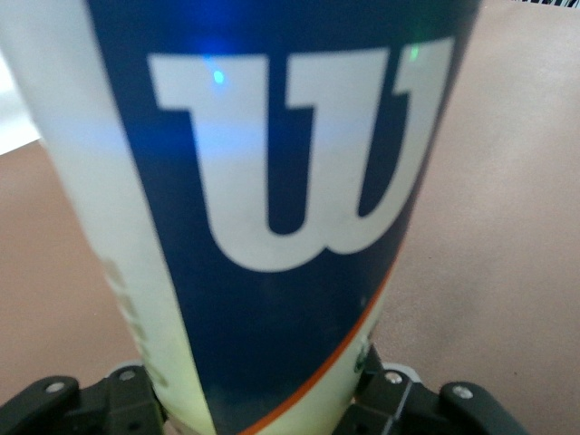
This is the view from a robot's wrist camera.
### What's the depth of the spot at pixel (131,92) in this frame in m?
0.045m.

### What's the depth of the spot at pixel (338,383) in this frame in m?
0.092m.

### What's the depth of the spot at pixel (58,271) in this frame in m?
0.256m.

### What's the depth of the spot at pixel (407,179) in this frame in m?
0.063m.

### What's the depth of the spot at pixel (31,348) in this frame in m?
0.212m.

### What's the depth of the spot at pixel (456,130) in this frame in m?
0.407m.

### From the camera, how far is the spot at pixel (79,341) in m?
0.216m.

### The spot at pixel (456,130) from the spot at pixel (131,92), distance in m?
0.429m.

